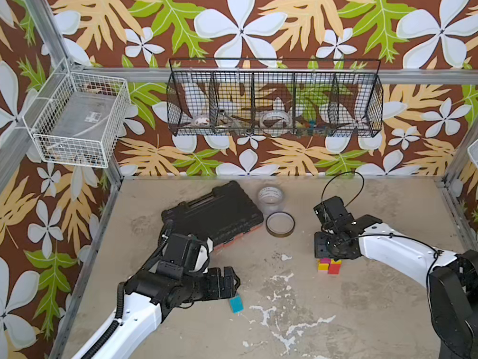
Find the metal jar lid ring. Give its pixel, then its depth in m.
(277, 221), 1.105 m
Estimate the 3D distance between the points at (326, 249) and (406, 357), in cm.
32.8
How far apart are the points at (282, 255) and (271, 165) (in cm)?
35.5
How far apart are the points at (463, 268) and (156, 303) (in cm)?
48.9
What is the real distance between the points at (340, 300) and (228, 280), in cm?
36.2
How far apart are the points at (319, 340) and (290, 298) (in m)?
0.131
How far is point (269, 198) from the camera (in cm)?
117.1
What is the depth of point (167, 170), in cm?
124.6
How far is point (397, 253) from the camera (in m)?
0.598
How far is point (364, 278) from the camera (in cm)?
98.9
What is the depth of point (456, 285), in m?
0.504
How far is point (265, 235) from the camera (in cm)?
107.9
